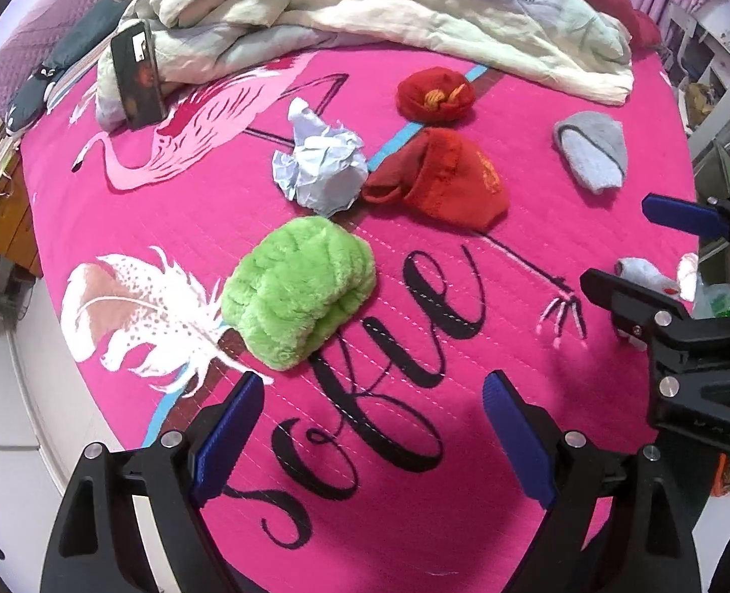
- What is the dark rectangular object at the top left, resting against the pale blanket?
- A smartphone
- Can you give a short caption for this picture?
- Socks, crumpled paper and green plush on a pink bedspread
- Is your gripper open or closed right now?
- Open
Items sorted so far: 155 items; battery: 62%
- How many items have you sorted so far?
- 155 items
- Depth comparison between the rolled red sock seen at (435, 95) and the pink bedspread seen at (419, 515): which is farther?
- That's the rolled red sock.
